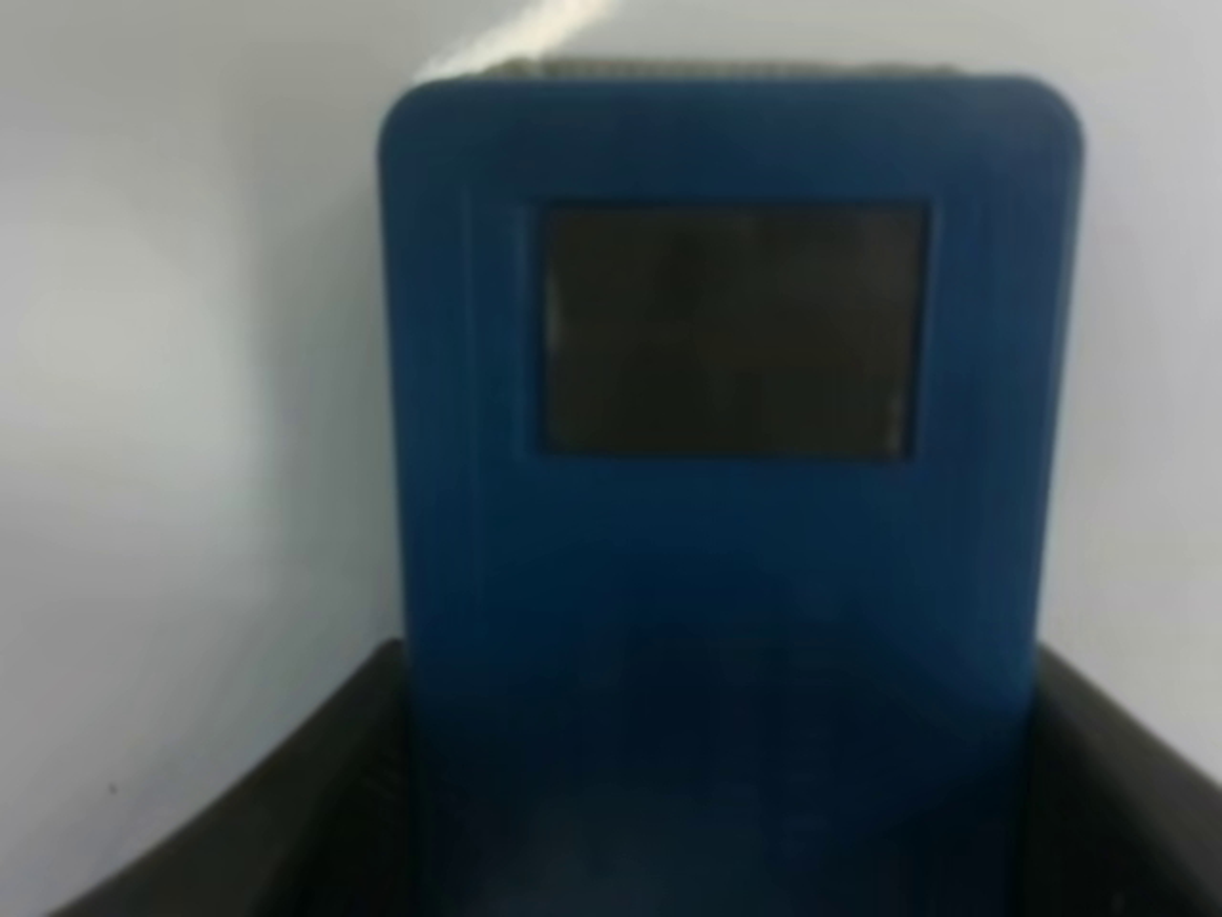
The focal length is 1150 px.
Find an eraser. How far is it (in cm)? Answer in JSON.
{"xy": [726, 480], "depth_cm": 10.5}
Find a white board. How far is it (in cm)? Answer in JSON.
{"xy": [174, 383], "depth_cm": 15.7}
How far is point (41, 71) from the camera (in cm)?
15.1
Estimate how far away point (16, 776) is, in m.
0.17
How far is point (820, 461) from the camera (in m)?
0.10
